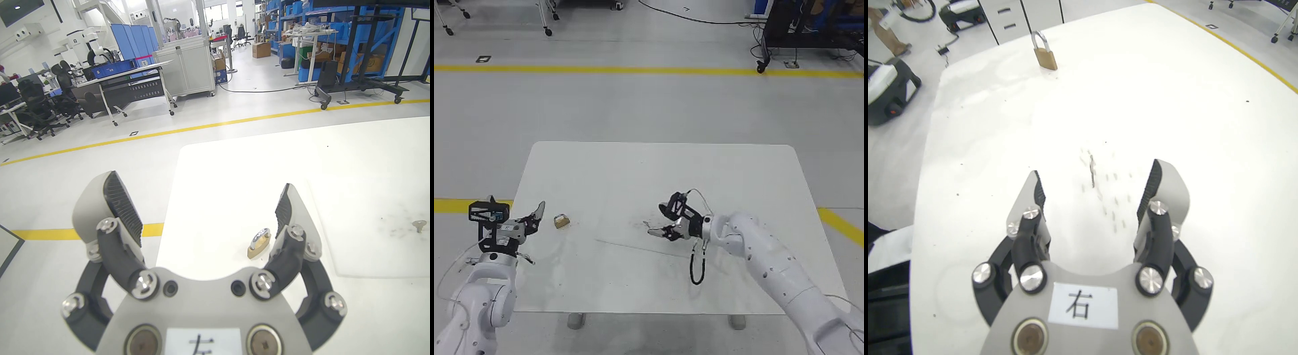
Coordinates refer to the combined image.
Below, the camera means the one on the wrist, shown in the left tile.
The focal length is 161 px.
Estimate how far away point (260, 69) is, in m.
3.563
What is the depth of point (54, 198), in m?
1.656
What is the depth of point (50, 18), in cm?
399.6
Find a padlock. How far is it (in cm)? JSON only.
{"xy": [259, 244], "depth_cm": 24.7}
